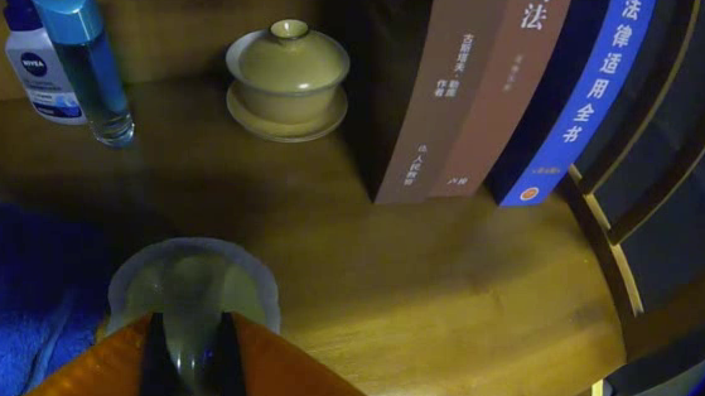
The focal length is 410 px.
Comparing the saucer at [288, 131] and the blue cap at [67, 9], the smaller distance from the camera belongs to the blue cap.
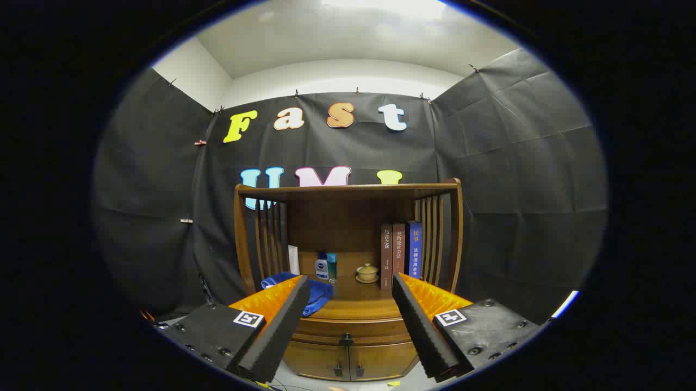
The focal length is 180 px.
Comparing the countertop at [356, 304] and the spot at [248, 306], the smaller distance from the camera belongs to the spot at [248, 306].
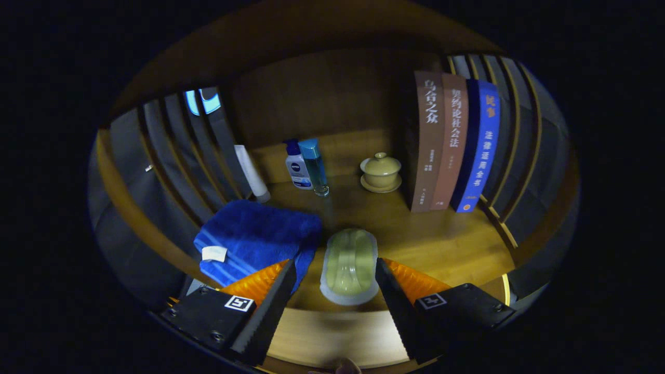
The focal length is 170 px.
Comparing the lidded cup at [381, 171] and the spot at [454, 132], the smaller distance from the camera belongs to the spot at [454, 132].
